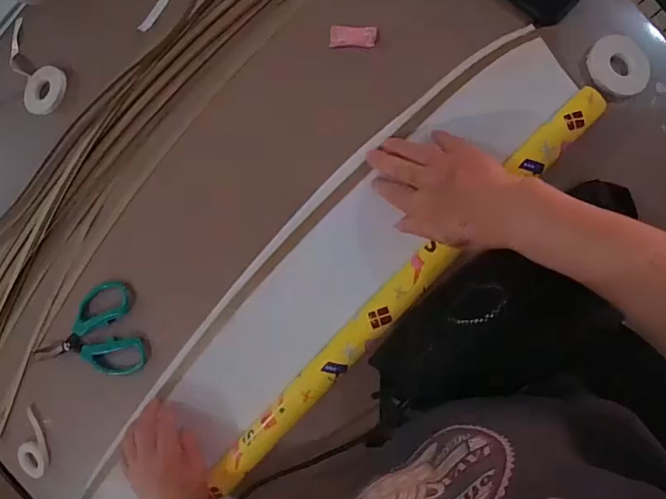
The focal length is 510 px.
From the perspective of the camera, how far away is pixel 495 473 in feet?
0.780

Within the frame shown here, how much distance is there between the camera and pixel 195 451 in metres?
0.491

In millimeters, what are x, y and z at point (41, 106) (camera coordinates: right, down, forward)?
(-338, -178, 506)

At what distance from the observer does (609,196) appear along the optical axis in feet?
1.430

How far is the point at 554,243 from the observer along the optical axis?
348 mm

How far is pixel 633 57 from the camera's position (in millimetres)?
436

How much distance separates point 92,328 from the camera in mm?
514

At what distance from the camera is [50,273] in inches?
20.68

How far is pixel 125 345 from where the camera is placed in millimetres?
506

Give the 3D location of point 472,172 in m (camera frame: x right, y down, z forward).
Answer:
(0.106, -0.063, 0.386)

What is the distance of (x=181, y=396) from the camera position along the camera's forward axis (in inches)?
20.04

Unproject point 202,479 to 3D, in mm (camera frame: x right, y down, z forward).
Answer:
(-142, 231, 478)
